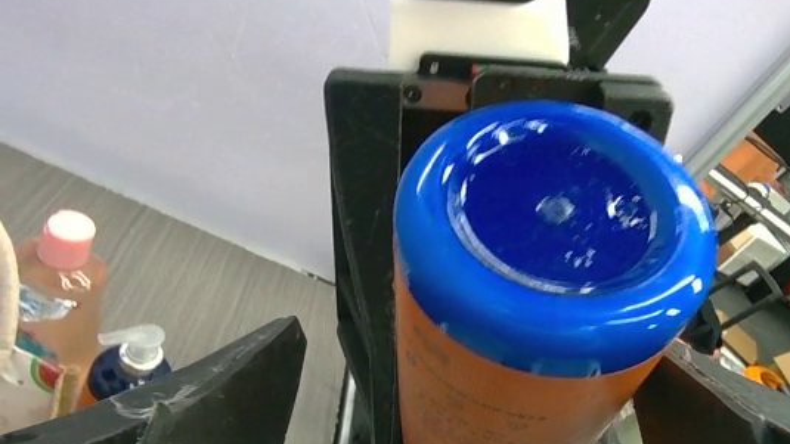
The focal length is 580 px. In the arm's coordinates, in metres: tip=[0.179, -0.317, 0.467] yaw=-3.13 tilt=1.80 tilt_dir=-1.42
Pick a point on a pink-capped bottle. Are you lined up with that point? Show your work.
Pink-capped bottle: pixel (67, 245)
Going straight down, the gripper lands at: (409, 396)
Offset right in the picture ≈ -0.176 m
Offset up in the picture ≈ 0.224 m
Picture right, in the arm's axes = (cos(yaw), sin(yaw)) = (cos(-3.13), sin(-3.13)) = (-1.000, -0.012)
Picture up, in the arm's axes = (-sin(yaw), cos(yaw)) = (0.012, -1.000)
Move = offset right * picture right + offset up * picture up = -0.176 * (-1.000, -0.012) + 0.224 * (0.012, -1.000) = (0.179, -0.222) m
Target = tip + move = (0.179, -0.317) + (0.179, -0.222) = (0.358, -0.539) m
Distance to move = sqrt(0.179^2 + (-0.222)^2) = 0.285 m
Lined up (within 0.02 m)? 0.285 >= 0.02, so no
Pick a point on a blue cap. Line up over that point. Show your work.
Blue cap: pixel (554, 226)
Going straight down, the gripper lands at: (409, 396)
Offset right in the picture ≈ -0.014 m (measured parallel to the ground, though from here the point appears right of the landing spot)
Offset up in the picture ≈ -0.033 m (measured parallel to the ground, though from here the point appears above the landing spot)
Picture right, in the arm's axes = (cos(yaw), sin(yaw)) = (cos(-3.13), sin(-3.13)) = (-1.000, -0.012)
Picture up, in the arm's axes = (-sin(yaw), cos(yaw)) = (0.012, -1.000)
Move = offset right * picture right + offset up * picture up = -0.014 * (-1.000, -0.012) + (-0.033) * (0.012, -1.000) = (0.014, 0.033) m
Target = tip + move = (0.179, -0.317) + (0.014, 0.033) = (0.193, -0.284) m
Distance to move = sqrt(0.014^2 + 0.033^2) = 0.036 m
Lined up already (within 0.02 m)? 0.036 >= 0.02, so no
